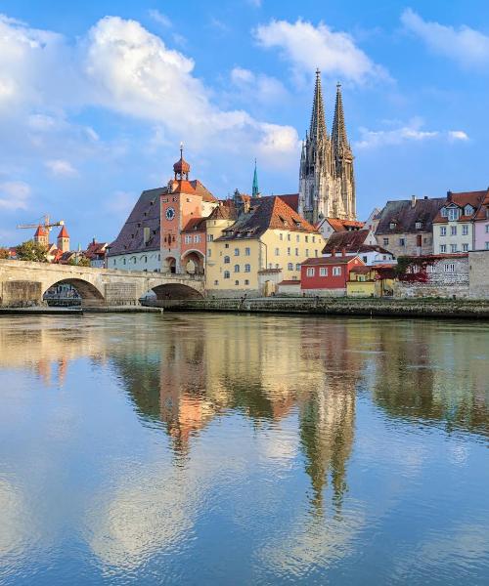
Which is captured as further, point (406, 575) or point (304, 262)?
point (304, 262)

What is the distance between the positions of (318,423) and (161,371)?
762cm

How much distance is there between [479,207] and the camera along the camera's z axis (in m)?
68.4

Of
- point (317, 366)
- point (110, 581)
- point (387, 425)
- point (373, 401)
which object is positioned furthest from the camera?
point (317, 366)

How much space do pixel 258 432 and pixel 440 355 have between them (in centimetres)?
1413

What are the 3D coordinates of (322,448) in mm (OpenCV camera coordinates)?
(1076, 2159, 9023)

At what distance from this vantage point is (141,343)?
1081 inches

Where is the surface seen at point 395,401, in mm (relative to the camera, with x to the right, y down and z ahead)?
(2964, 2139, 12789)

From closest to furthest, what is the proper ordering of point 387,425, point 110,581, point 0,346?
point 110,581 → point 387,425 → point 0,346

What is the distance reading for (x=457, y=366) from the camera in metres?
18.9

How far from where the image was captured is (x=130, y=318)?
54.0 meters

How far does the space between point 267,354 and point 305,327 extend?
735 inches

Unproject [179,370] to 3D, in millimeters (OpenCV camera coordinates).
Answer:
(-1761, 2105, 17656)

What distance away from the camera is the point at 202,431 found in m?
10.1

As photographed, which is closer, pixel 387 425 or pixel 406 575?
pixel 406 575

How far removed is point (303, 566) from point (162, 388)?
9324 mm

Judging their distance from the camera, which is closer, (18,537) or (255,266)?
(18,537)

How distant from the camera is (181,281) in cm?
7838

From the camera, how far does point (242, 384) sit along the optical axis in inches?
593

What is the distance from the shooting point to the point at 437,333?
34.7 meters

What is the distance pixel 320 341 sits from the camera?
95.6 feet

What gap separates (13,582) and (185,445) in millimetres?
4143

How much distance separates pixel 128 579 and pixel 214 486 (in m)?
2.25
